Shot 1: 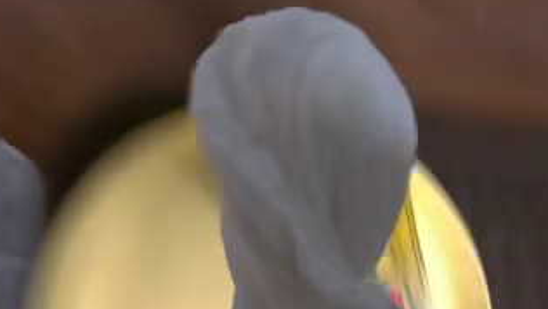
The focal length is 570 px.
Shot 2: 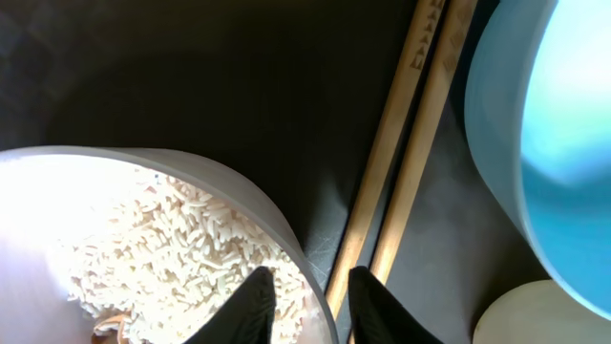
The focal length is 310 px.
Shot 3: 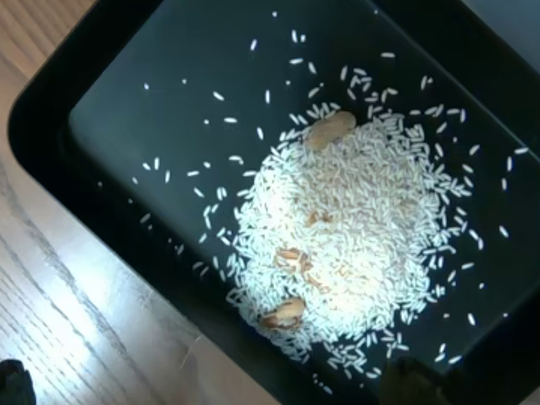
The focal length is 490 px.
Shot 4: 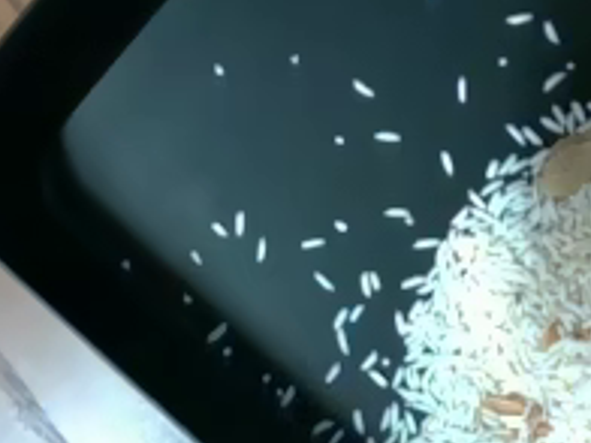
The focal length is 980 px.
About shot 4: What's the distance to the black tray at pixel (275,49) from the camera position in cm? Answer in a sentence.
The depth of the black tray at pixel (275,49) is 26.6 cm.
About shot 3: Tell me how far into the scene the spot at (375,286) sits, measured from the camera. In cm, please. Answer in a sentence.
The range from the camera to the spot at (375,286) is 27.1 cm.
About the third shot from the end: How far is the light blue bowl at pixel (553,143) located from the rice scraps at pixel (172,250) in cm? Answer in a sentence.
distance from the light blue bowl at pixel (553,143) to the rice scraps at pixel (172,250) is roughly 14.2 cm
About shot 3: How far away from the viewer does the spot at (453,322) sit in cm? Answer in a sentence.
The distance from the camera to the spot at (453,322) is 27.8 cm.
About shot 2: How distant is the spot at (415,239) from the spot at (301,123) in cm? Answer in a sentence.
Taking depth into account, the spot at (301,123) and the spot at (415,239) are 6.5 cm apart.
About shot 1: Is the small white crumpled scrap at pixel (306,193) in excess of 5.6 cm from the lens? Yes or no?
Yes
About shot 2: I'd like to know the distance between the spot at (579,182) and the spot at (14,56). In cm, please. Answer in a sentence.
The spot at (579,182) and the spot at (14,56) are 20.3 cm apart.
